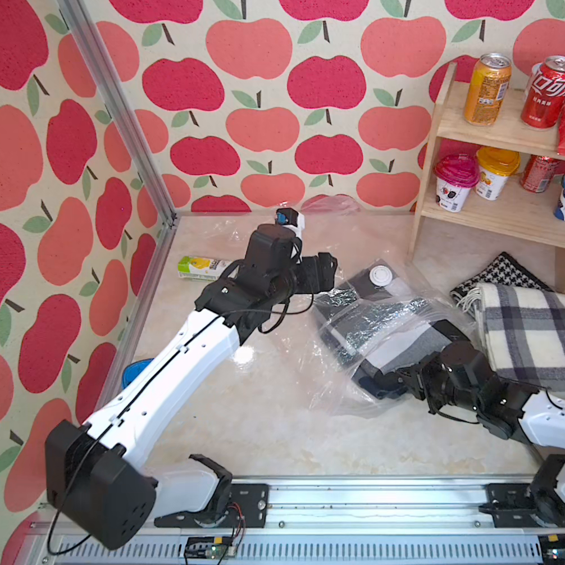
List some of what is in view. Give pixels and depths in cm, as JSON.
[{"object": "red can lower shelf", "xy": [537, 173], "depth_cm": 93.0}, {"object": "pink lid cup", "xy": [455, 173], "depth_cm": 86.8}, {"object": "wooden two-tier shelf", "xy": [561, 186], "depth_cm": 86.1}, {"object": "yellow lid cup", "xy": [495, 165], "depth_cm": 89.5}]
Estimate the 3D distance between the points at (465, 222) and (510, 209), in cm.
11.8
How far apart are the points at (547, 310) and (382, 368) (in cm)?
39.2
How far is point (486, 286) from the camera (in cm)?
92.2
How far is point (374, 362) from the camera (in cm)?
88.8
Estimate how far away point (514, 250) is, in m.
1.152
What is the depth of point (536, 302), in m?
0.918
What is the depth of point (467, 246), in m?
1.161
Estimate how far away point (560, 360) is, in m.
0.846
